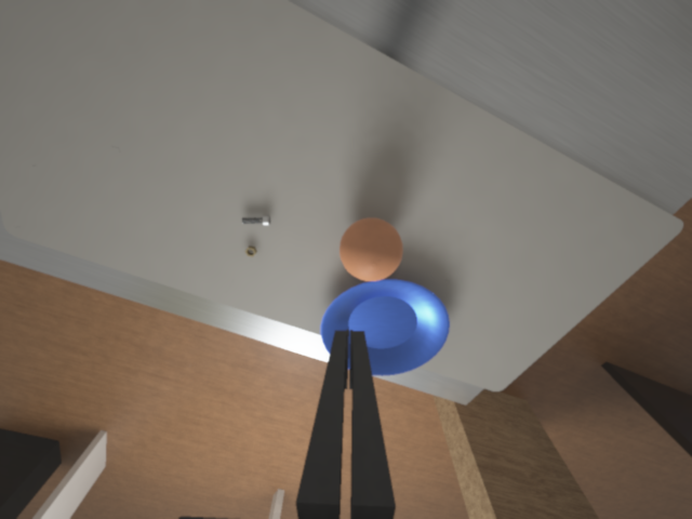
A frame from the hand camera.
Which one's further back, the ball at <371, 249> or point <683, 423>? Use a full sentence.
From the camera's viewpoint, the farther of the ball at <371, 249> and point <683, 423> is point <683, 423>.
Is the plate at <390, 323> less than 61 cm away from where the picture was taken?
Yes
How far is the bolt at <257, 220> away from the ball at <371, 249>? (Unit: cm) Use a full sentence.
A straight line from the bolt at <257, 220> to the ball at <371, 249> would be 11.4 cm long.
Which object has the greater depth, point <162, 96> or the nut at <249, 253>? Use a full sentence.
When point <162, 96> and the nut at <249, 253> are compared by camera distance, the farther is the nut at <249, 253>.
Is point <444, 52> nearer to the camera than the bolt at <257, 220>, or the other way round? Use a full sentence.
Between the bolt at <257, 220> and point <444, 52>, the one that comes first in depth is point <444, 52>.
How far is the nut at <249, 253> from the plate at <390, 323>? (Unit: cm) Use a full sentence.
A string stretched from the nut at <249, 253> to the plate at <390, 323> would measure 17.7 cm.
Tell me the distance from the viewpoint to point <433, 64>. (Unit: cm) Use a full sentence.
The distance between the lens and point <433, 64> is 20.1 cm.
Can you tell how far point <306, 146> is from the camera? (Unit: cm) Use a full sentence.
Point <306, 146> sits 22.8 cm from the camera.
